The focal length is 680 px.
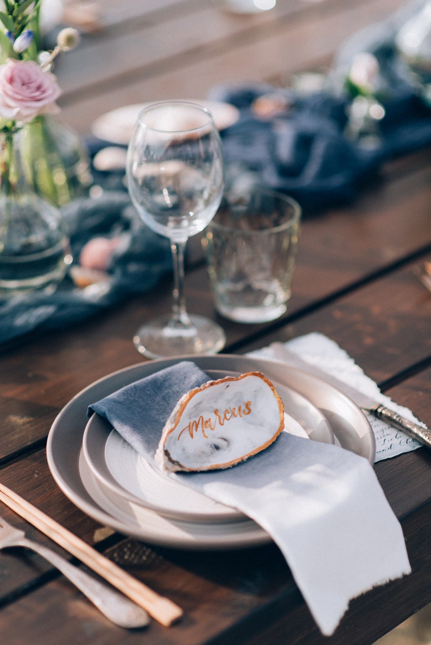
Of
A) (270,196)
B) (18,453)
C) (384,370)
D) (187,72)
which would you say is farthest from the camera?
(187,72)

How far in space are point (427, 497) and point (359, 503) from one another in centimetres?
10

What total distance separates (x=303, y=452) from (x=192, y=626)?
15 cm

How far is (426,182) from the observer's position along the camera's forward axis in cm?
118

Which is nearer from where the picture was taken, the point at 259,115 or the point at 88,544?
the point at 88,544

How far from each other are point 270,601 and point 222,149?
1.41 ft

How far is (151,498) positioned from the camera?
507 mm

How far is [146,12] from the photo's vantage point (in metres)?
1.95

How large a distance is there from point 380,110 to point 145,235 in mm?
633

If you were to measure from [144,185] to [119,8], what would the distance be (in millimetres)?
1540

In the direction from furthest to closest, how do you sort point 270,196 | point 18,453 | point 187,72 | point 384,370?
point 187,72, point 270,196, point 384,370, point 18,453

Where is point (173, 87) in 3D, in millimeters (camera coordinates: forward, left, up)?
(1491, 91, 514)

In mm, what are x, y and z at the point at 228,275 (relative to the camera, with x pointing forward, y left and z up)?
(854, -16, 59)

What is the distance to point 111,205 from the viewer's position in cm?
100

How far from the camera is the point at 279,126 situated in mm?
1256

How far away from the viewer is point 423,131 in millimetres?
1293

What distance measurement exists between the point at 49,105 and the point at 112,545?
0.52 metres

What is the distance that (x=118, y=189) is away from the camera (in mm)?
1088

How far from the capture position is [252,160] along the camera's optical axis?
114cm

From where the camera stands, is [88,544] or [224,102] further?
[224,102]

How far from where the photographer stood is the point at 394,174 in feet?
3.97

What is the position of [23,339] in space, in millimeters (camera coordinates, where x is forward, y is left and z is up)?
(809, 228, -21)

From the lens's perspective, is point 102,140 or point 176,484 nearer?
point 176,484
